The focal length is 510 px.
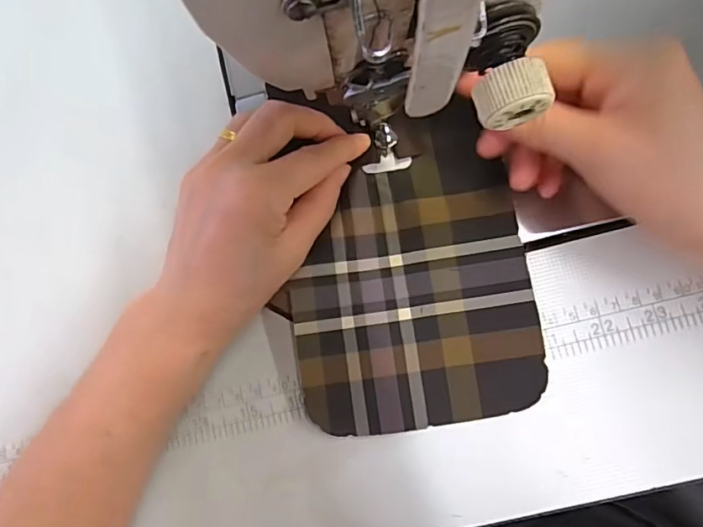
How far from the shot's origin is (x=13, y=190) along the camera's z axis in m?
0.286

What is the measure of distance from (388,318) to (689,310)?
14.1cm

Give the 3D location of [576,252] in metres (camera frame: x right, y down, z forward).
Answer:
(0.110, -0.006, 0.256)

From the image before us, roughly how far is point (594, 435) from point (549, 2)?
24.4cm

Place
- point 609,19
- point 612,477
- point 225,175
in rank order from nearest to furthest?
1. point 225,175
2. point 612,477
3. point 609,19

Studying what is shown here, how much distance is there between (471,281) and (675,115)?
10.8 centimetres

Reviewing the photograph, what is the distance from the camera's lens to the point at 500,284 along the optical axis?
25.7 centimetres

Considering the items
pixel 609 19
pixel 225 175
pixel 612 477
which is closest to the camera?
pixel 225 175

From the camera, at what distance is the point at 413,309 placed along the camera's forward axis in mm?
258

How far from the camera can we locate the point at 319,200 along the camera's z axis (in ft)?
0.805

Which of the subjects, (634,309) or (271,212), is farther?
(634,309)

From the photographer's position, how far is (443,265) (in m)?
0.259

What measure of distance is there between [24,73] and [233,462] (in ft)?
0.848

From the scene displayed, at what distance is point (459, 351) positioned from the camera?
25.3 cm

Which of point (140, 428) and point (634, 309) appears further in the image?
point (634, 309)

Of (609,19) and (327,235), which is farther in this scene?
(609,19)

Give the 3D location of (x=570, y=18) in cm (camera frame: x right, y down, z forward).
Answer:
(12.9, -14.5, 30.9)

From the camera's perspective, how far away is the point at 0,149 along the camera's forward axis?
29.1cm

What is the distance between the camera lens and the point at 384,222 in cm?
26.3

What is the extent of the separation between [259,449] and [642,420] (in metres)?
0.182

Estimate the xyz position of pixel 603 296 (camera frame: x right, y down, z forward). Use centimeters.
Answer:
(12.1, 1.6, 25.2)

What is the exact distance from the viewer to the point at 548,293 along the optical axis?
0.836 ft
